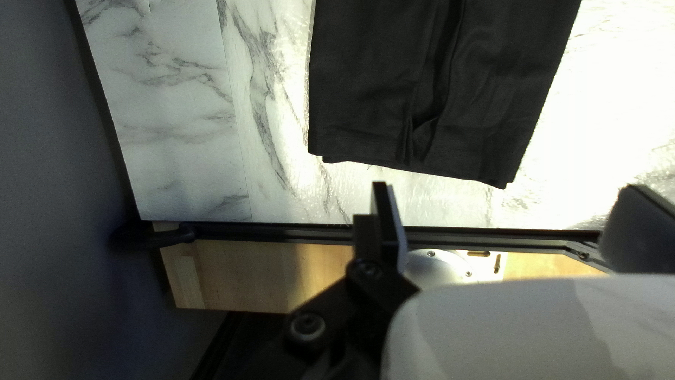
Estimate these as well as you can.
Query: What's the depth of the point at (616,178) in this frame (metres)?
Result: 0.418 m.
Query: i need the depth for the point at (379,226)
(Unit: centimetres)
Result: 11.9 cm.
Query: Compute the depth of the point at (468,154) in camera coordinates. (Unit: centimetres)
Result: 41.7 cm.
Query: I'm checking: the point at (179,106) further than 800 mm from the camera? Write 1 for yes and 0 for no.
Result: 0
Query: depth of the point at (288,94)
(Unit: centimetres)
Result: 42.5 cm.
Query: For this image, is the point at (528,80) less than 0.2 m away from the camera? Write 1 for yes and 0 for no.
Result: 0
